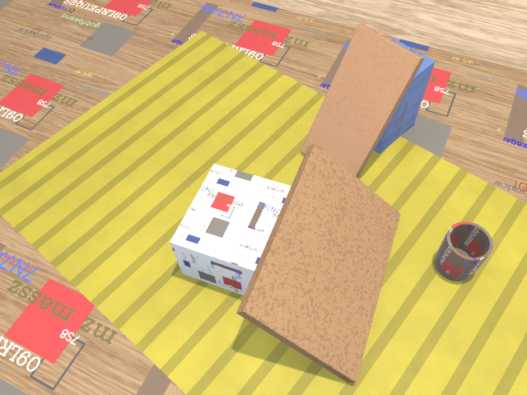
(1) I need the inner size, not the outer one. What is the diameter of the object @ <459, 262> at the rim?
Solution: Roughly 1.1in
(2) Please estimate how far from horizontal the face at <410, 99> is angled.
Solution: Roughly 90°
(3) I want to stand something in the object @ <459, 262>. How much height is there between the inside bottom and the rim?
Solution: Roughly 1.4in
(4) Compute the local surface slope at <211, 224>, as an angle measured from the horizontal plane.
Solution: Roughly 0°
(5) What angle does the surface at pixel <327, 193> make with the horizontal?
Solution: Roughly 37°
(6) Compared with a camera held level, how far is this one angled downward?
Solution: Roughly 55°
